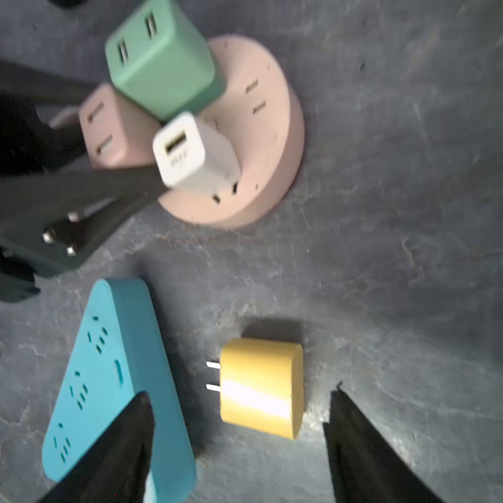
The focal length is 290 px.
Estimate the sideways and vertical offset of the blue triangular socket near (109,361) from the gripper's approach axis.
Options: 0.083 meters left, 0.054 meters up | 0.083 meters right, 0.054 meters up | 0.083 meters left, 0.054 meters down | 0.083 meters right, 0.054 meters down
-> 0.083 meters left, 0.054 meters down
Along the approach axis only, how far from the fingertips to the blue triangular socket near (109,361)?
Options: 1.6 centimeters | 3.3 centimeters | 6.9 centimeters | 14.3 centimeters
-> 6.9 centimeters
